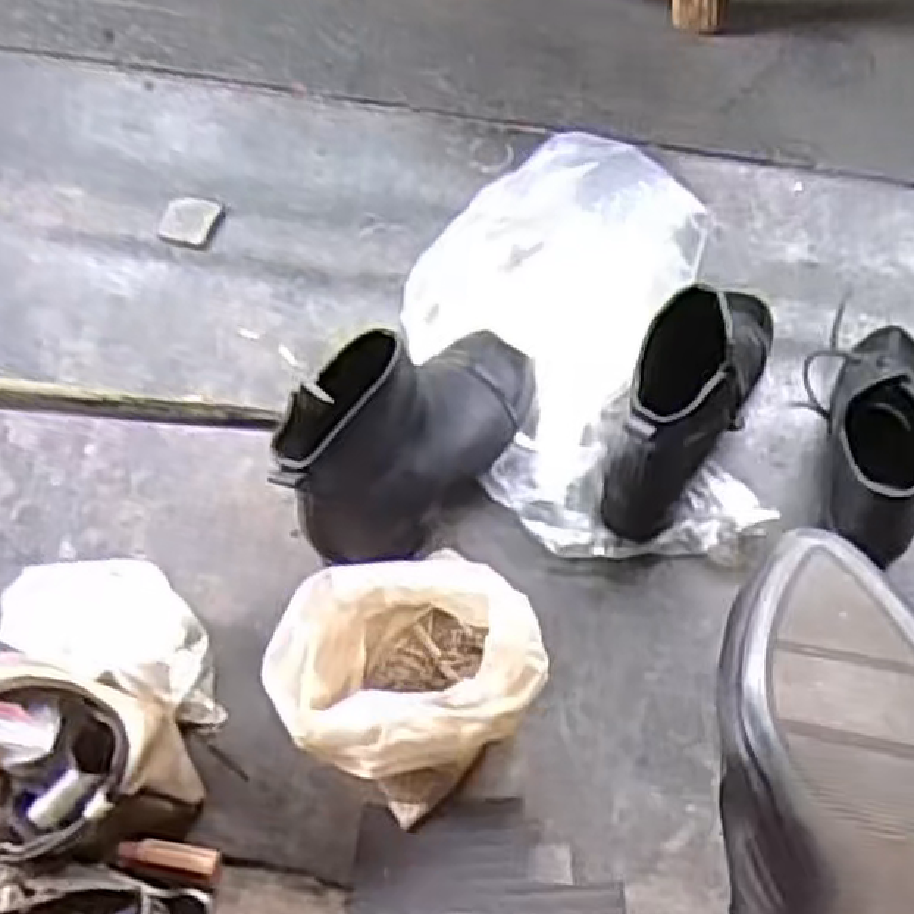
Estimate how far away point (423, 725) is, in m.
0.652
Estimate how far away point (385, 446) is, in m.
0.721
